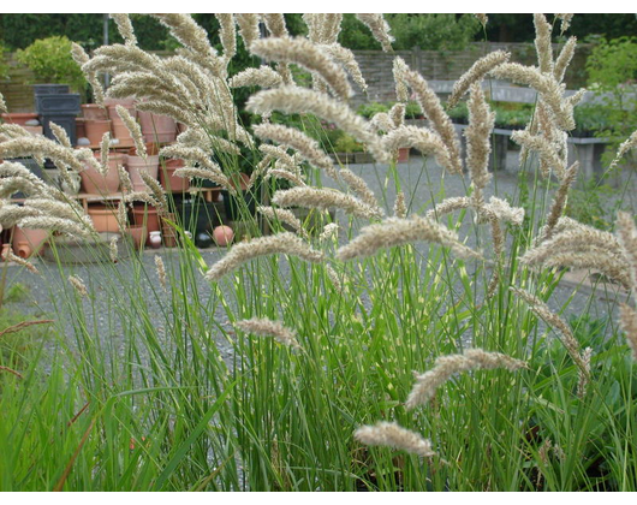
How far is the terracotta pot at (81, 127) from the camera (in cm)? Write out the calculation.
Endpoints: (79, 117), (80, 138)
Physical size ≈ 21.9 cm
Size in the image = √((80 - 79)² + (138 - 117)²) = 21 px
Focal length ≈ 830 px
Depth = focal length × physical size / size in the image = 830 × 21.9 / 21 = 865.6 cm
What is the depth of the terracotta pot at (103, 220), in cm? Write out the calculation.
Endpoints: (87, 213), (117, 213)
Physical size ≈ 28.3 cm
Size in the image = 117 - 87 = 30 px
Depth = focal length × physical size / size in the image = 830 × 28.3 / 30 = 783.0 cm
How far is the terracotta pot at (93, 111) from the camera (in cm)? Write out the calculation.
Endpoints: (81, 111), (108, 111)
Physical size ≈ 30.0 cm
Size in the image = 108 - 81 = 27 px
Depth = focal length × physical size / size in the image = 830 × 30.0 / 27 = 922.2 cm
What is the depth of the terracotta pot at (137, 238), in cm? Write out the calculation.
Endpoints: (137, 225), (137, 249)
Physical size ≈ 22.0 cm
Size in the image = 249 - 225 = 24 px
Depth = focal length × physical size / size in the image = 830 × 22.0 / 24 = 760.8 cm
